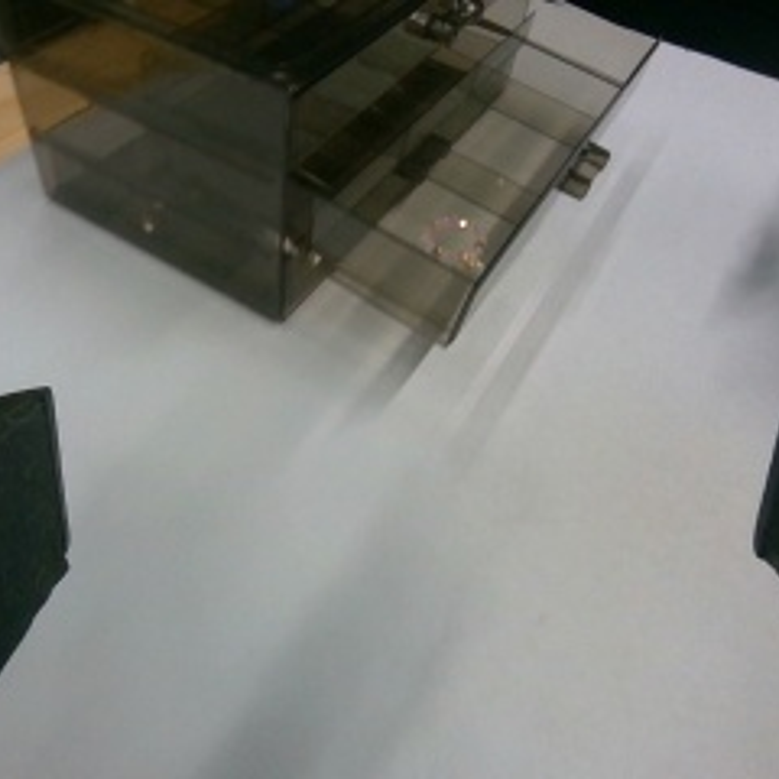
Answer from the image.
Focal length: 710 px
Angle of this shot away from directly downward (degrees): 38 degrees
